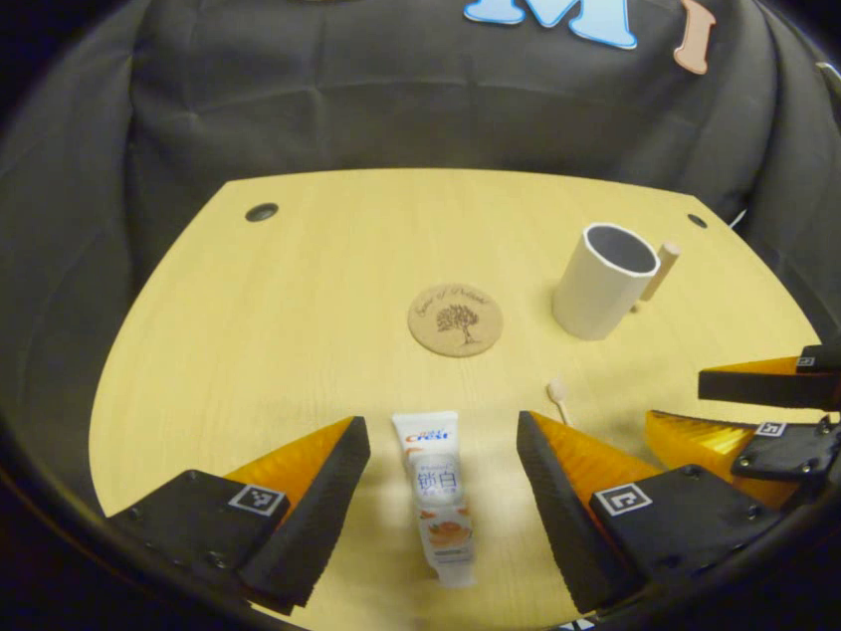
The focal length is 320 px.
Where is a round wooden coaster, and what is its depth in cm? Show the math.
Location: (457, 319)
Opposite edges: (408, 320), (502, 320)
Apparent size = 502 − 408 = 94 px
Physical size ≈ 9.9 cm
Distance from the camera = focal length × physical size / apparent size = 320 × 9.9 / 94 = 33.7 cm
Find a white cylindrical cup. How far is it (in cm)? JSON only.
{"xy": [611, 267], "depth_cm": 24.8}
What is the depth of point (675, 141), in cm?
69.7
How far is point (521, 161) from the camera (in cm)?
77.1
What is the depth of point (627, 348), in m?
0.31
